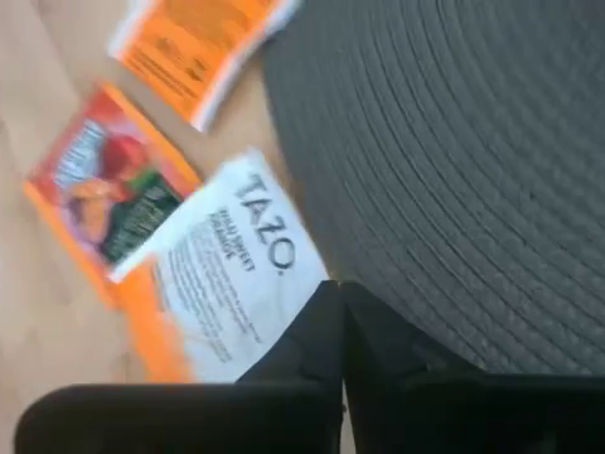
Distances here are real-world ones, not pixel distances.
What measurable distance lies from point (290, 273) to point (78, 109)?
0.128 meters

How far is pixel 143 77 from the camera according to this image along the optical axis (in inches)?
6.57

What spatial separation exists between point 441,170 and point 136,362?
128 mm

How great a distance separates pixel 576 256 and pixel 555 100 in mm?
44

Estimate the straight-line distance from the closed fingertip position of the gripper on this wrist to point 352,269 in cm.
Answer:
2.1

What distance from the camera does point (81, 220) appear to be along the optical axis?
0.169 meters

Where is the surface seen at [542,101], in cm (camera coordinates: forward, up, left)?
(11.6, 3.6, -6.8)

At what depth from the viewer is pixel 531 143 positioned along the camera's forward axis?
0.115 meters

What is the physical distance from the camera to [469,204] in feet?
0.389

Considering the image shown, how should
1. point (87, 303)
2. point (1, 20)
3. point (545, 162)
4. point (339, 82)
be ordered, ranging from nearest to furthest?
1. point (545, 162)
2. point (339, 82)
3. point (87, 303)
4. point (1, 20)

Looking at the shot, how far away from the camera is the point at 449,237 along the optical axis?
11.9cm

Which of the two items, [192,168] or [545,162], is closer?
[545,162]

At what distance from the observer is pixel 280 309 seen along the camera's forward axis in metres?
0.132

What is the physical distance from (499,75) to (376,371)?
0.098m

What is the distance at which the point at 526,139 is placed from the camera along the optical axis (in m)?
0.116

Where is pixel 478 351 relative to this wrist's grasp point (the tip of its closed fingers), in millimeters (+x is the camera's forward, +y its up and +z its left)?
(3, -15, -38)

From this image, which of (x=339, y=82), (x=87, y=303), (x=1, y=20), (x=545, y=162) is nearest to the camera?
(x=545, y=162)

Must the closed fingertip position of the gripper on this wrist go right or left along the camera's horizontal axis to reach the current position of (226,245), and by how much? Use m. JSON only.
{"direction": "left", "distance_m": 0.037}

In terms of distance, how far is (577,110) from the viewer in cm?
11.2

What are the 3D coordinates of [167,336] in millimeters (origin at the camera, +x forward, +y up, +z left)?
(146, -39, 49)

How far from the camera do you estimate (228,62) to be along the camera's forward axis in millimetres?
152

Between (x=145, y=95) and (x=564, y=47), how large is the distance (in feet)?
0.489

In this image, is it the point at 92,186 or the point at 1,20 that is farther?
the point at 1,20

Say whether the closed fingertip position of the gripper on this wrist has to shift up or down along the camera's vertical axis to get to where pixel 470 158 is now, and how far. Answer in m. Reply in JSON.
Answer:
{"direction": "up", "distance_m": 0.039}

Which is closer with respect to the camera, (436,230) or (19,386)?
(436,230)

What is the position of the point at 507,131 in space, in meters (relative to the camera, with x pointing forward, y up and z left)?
(0.118, 0.028, -0.059)

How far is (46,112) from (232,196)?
0.114 meters
